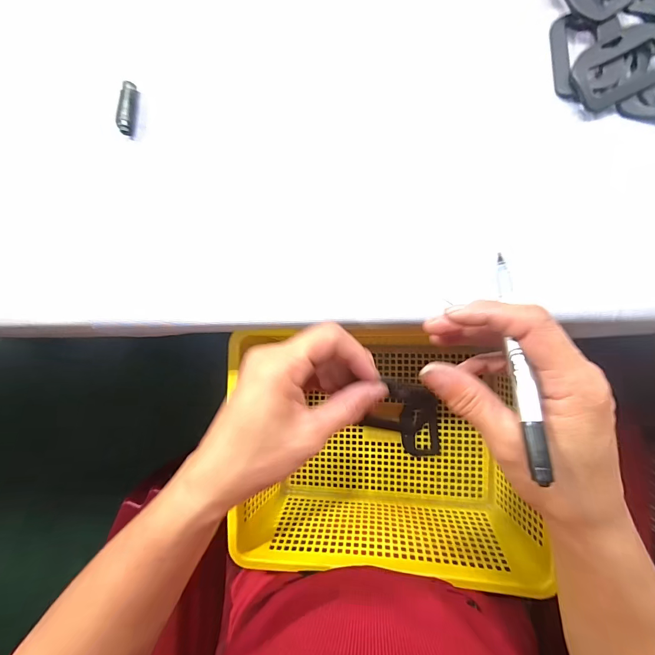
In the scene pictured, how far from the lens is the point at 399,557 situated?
0.327 meters

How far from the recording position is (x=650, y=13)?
0.239m

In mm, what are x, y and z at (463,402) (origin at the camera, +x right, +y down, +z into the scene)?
(70, 38, 175)

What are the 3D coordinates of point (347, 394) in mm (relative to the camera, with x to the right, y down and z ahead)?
(12, 40, 203)

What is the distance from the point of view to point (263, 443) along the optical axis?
179 mm

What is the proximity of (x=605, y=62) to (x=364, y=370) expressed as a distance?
0.269 m

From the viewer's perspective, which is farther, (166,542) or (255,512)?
(255,512)

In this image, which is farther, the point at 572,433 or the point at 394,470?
the point at 394,470

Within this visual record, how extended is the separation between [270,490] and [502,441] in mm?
310

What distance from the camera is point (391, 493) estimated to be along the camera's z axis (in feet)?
1.351

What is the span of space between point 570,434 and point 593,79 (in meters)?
0.250

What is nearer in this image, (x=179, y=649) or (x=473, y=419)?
(x=473, y=419)

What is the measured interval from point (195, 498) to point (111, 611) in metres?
0.099

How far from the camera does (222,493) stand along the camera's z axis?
176mm

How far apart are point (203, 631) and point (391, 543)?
293 millimetres

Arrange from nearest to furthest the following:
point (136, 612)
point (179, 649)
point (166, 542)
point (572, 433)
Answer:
point (572, 433), point (166, 542), point (136, 612), point (179, 649)

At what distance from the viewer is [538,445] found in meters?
0.156

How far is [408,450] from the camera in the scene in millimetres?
405

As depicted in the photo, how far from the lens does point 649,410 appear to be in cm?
44.8

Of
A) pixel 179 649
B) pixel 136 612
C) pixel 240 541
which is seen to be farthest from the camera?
pixel 179 649

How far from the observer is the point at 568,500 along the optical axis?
0.160 metres

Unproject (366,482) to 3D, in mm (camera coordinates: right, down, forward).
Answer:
(48, 189, 415)
